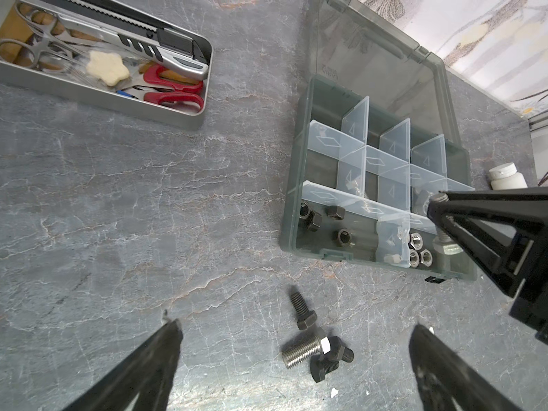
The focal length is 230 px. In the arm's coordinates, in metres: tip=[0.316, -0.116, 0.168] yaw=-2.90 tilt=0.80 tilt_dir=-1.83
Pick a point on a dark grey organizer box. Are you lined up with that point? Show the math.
Dark grey organizer box: pixel (291, 199)
Where the gripper would land if lowered vertically: (224, 288)
Offset right in the image ≈ 0.058 m
Offset up in the image ≈ 0.085 m
Image right, in the arm's axes = (cos(yaw), sin(yaw)) = (cos(-2.90), sin(-2.90)) = (-0.971, -0.239)
Image up, in the arm's axes = (-sin(yaw), cos(yaw)) = (0.239, -0.971)
Move = offset right × image right + offset up × image up = 0.058 × (-0.971, -0.239) + 0.085 × (0.239, -0.971) = (-0.036, -0.096) m
New position = tip + move = (0.316, -0.116) + (-0.036, -0.096) = (0.280, -0.212) m
Length of the move = √((-0.036)² + (-0.096)²) = 0.103 m
Lined up (within 0.02 m)? 0.103 ≥ 0.02, so no
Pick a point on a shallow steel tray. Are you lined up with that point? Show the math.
Shallow steel tray: pixel (186, 119)
Where the gripper would land if lowered vertically: (224, 288)
Offset right in the image ≈ -0.047 m
Offset up in the image ≈ 0.151 m
Image right, in the arm's axes = (cos(yaw), sin(yaw)) = (cos(-2.90), sin(-2.90)) = (-0.971, -0.239)
Image up, in the arm's axes = (-sin(yaw), cos(yaw)) = (0.239, -0.971)
Move = offset right × image right + offset up × image up = -0.047 × (-0.971, -0.239) + 0.151 × (0.239, -0.971) = (0.082, -0.135) m
New position = tip + move = (0.316, -0.116) + (0.082, -0.135) = (0.398, -0.251) m
Length of the move = √(0.082² + (-0.135)²) = 0.158 m
Lined up (within 0.02 m)? 0.158 ≥ 0.02, so no
